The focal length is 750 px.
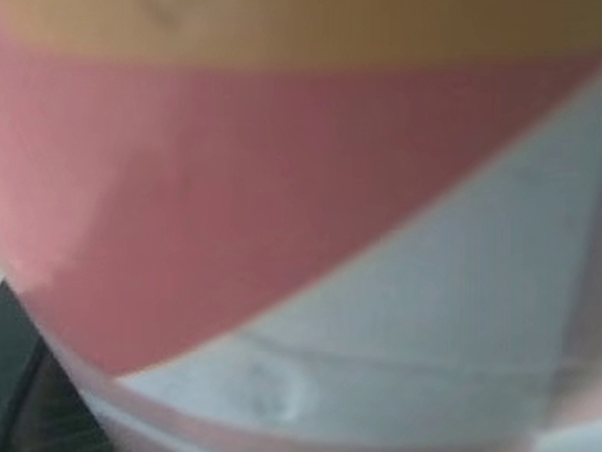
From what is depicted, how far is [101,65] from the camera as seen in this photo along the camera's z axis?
4.4 cm

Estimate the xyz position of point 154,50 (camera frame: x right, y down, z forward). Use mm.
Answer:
(-8, -10, 42)

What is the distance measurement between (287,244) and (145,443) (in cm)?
2.6

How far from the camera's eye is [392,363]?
0.053 m

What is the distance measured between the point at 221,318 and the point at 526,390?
23 millimetres

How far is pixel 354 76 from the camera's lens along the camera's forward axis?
40 millimetres

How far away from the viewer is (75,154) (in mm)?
49

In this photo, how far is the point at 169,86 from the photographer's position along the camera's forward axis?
4.3 cm

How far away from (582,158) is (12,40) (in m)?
0.035

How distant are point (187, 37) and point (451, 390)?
3.2cm

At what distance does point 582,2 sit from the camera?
38 millimetres

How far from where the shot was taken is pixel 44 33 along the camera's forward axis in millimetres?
44

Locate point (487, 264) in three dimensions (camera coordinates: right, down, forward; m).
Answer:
(0.012, 0.002, 0.047)

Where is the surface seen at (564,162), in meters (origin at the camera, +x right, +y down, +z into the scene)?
(0.015, -0.004, 0.043)

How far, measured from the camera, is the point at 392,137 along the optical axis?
0.138ft

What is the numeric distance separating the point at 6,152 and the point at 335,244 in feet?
0.078

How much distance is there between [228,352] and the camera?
56 mm
